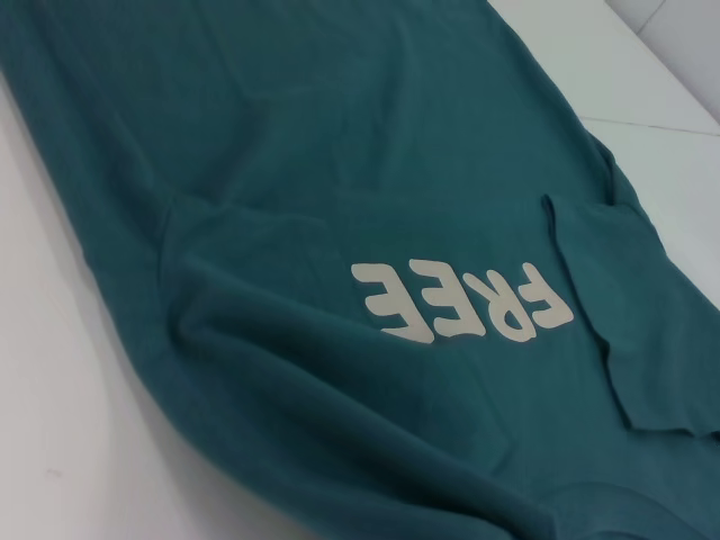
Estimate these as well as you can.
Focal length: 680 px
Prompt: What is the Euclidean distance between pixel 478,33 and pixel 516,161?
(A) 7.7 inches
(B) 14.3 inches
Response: (A) 7.7 inches

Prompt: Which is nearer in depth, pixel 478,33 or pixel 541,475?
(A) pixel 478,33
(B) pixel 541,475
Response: (B) pixel 541,475

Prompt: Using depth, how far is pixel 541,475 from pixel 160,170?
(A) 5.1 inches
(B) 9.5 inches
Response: (B) 9.5 inches

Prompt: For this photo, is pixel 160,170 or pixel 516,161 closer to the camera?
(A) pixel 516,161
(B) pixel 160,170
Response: (B) pixel 160,170

